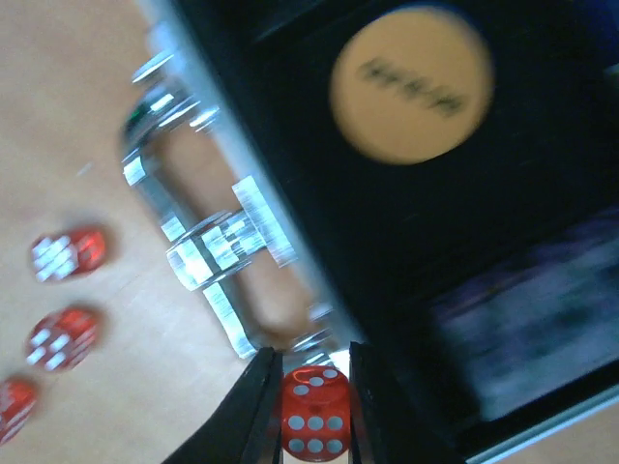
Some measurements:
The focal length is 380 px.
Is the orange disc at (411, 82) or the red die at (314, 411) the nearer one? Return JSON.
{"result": "red die"}

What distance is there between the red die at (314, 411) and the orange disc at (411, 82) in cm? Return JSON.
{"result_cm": 10.4}

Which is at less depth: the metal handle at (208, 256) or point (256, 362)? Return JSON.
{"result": "point (256, 362)"}

